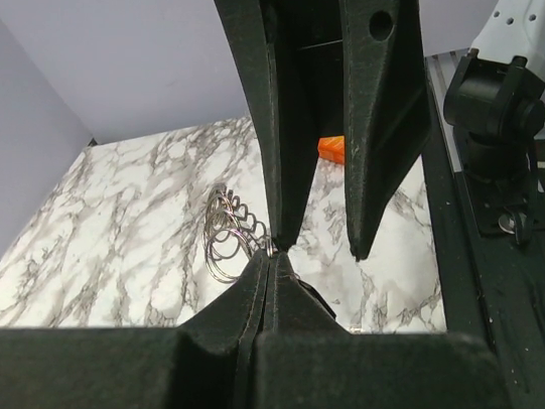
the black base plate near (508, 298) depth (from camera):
366 mm
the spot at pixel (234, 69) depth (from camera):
758 mm
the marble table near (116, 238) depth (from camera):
632 mm
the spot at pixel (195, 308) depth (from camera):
482 mm
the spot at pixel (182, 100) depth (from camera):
830 mm
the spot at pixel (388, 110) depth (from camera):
141 mm
